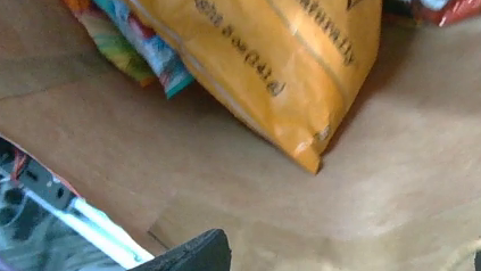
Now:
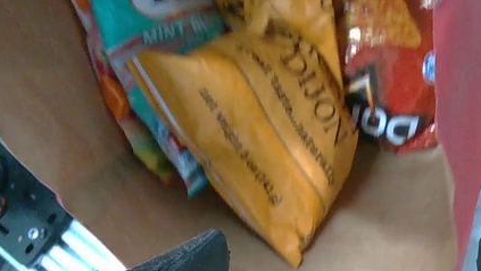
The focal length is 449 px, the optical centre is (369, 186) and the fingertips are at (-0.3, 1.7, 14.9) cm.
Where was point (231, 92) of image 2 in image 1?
out of view
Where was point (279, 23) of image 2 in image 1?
out of view
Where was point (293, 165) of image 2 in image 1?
[294, 40]
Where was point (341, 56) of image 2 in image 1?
out of view
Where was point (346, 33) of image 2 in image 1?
out of view
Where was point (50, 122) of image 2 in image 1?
out of view
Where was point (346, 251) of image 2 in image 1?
[378, 147]
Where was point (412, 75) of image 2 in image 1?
out of view
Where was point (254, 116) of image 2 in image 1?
out of view
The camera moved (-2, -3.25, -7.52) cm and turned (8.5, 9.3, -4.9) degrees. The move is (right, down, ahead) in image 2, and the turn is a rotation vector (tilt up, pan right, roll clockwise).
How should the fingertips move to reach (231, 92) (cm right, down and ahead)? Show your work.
Match in image 1: out of view, so can't triangulate
Depth by eye ≈ 28.2 cm
Right of the camera = (x - centre x) × depth / focal length = (231 - 369) × 28.2 / 449 = -8.7 cm
Down from the camera = (y - centre y) × depth / focal length = (92 - 186) × 28.2 / 449 = -5.9 cm
Offset = (right, down, depth) - fingertips = (-8.7, -5.9, 28.2) - (-0.3, 1.7, 14.9) = (-8.4, -7.6, 13.3) cm
Between the fingers? no
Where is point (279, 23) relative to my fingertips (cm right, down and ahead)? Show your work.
Match in image 1: out of view, so can't triangulate
Depth by eye ≈ 31.7 cm
Right of the camera = (x - centre x) × depth / focal length = (279 - 369) × 31.7 / 449 = -6.4 cm
Down from the camera = (y - centre y) × depth / focal length = (23 - 186) × 31.7 / 449 = -11.5 cm
Offset = (right, down, depth) - fingertips = (-6.4, -11.5, 31.7) - (-0.3, 1.7, 14.9) = (-6.1, -13.2, 16.8) cm
Between the fingers? no
